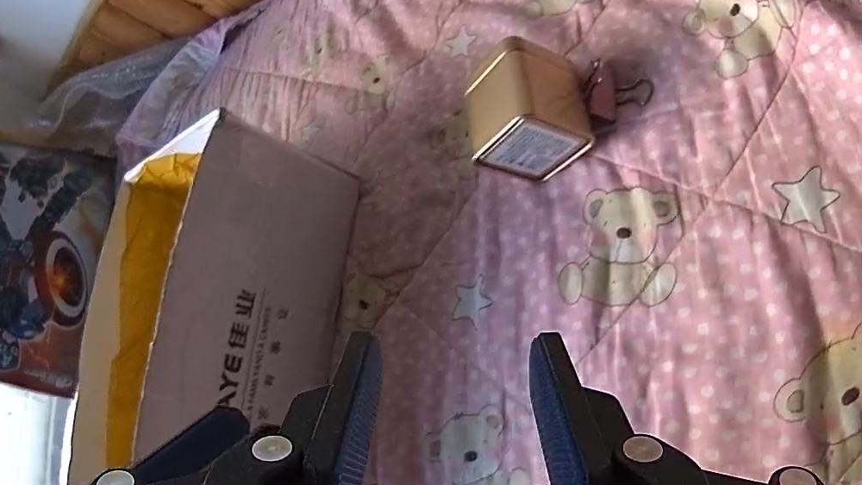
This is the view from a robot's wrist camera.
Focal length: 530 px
For the dark binder clip, the stationary target, which direction must the cardboard box at [254, 260] be moved horizontally in the image?
1) left
2) right
-> 2
Is the small gold tin at [527, 115] too wide to fit between the fingers when they open to 5 in?
1) No
2) Yes
-> 1
If the small gold tin at [527, 115] were picked up and set down at the cardboard box at [254, 260], which way would it have moved across the image: left or right?
1) right
2) left
-> 2
The cardboard box at [254, 260] remains still. In the picture, must the small gold tin at [527, 115] travel down or up to get to it?
1) down
2) up
-> 1
Tell me whether the cardboard box at [254, 260] needs to go down or up in the image to reach the dark binder clip.
1) up
2) down
-> 1
